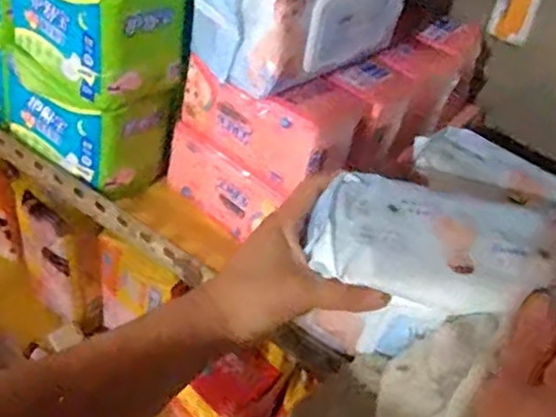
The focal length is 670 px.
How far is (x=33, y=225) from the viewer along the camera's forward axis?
84.4 centimetres

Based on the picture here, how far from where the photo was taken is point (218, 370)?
0.68 m

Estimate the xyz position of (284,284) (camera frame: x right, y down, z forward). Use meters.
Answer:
(0.004, 0.044, 0.396)

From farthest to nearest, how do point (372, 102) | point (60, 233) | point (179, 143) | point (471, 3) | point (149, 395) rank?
point (60, 233) → point (471, 3) → point (179, 143) → point (372, 102) → point (149, 395)

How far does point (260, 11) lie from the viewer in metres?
0.43

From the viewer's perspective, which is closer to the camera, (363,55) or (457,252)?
(457,252)

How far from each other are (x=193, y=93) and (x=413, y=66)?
0.18m

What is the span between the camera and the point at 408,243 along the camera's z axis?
0.41 m

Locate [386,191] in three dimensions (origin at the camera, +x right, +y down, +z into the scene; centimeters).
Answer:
(6.9, -1.1, 42.9)

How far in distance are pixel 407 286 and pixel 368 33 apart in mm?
208

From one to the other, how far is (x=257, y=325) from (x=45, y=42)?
28.7cm

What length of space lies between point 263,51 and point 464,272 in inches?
7.61

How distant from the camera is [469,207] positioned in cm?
46.0

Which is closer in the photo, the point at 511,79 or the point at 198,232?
the point at 198,232

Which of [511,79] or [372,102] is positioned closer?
[372,102]

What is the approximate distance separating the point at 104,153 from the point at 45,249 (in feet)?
1.22

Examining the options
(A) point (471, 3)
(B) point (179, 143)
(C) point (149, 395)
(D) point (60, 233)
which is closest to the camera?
(C) point (149, 395)

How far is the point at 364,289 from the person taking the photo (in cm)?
40.1

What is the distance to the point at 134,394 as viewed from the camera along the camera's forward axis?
38.9 centimetres

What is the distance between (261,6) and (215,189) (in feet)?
0.54

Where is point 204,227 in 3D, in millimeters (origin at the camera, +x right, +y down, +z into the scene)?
(-58, 15, 536)

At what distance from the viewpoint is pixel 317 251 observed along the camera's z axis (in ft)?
1.32

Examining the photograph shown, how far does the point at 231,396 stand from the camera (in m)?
0.68
